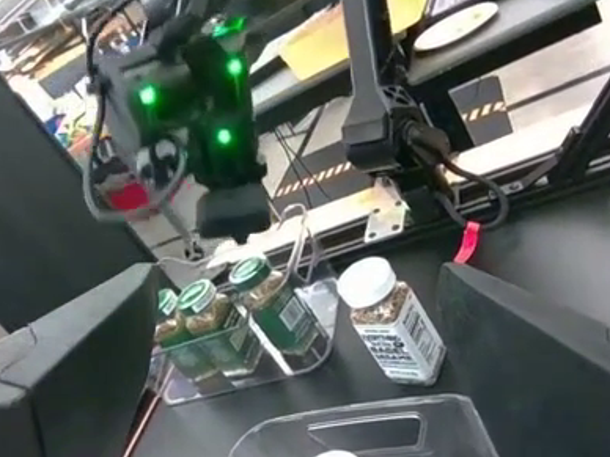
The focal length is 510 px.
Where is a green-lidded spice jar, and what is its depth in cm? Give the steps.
Location: (213, 316)
Edge pixels: (185, 288), (253, 371)
Size in pixels = sqrt((253 - 185)^2 + (371 - 288)^2) = 107 px
Actual size: about 11.8 cm
Depth = focal length * actual size / size in pixels = 510 * 11.8 / 107 = 56.2 cm
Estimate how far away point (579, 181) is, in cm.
50.1
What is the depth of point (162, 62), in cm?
39.7
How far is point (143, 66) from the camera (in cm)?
38.6
